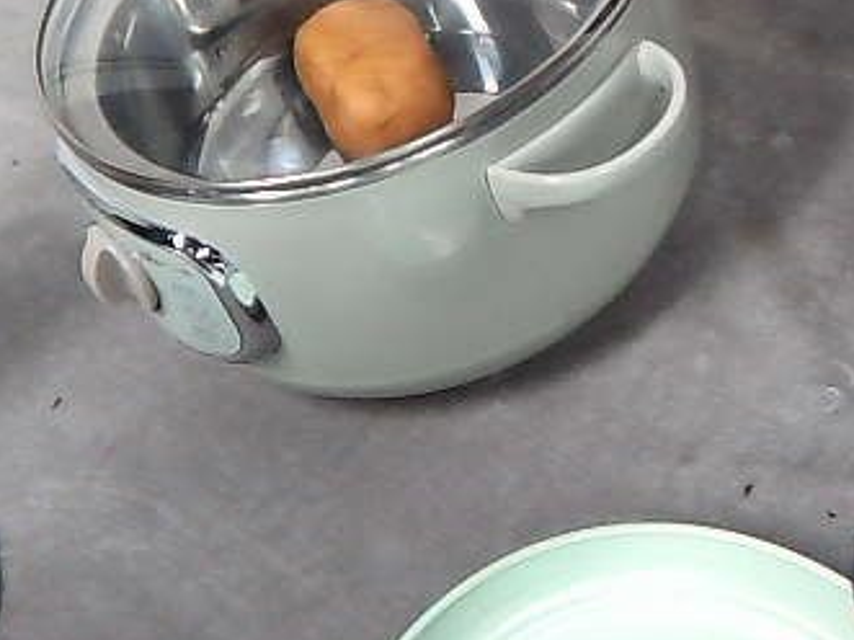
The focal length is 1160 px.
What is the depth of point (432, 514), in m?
0.436
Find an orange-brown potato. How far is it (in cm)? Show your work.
Pixel: (367, 63)
Opposite edges: (313, 101), (426, 44)
Size in pixels = sqrt((426 - 313)**2 + (101 - 44)**2) = 127 px
Real size ~ 5.1 cm
Distance = focal length * real size / size in pixels = 1160 * 5.1 / 127 = 46.6 cm
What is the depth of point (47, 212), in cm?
61.0
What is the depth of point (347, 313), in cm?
40.0
